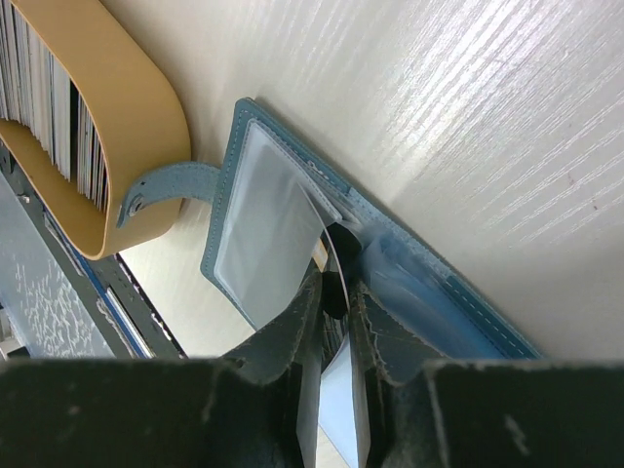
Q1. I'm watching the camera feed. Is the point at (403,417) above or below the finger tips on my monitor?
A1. below

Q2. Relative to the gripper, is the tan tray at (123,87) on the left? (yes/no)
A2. yes

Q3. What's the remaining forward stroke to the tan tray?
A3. 2.8 in

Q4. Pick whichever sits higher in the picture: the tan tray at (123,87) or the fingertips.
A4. the tan tray at (123,87)

